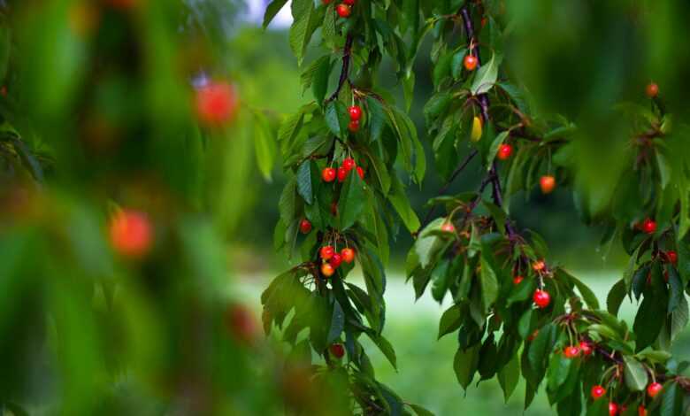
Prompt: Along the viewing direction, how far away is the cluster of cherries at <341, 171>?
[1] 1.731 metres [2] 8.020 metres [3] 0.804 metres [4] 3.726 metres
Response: 1

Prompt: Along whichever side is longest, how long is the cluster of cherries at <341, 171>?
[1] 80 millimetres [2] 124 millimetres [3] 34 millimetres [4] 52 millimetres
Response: 4

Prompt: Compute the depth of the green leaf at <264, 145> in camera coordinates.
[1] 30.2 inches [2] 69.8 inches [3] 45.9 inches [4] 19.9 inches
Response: 2

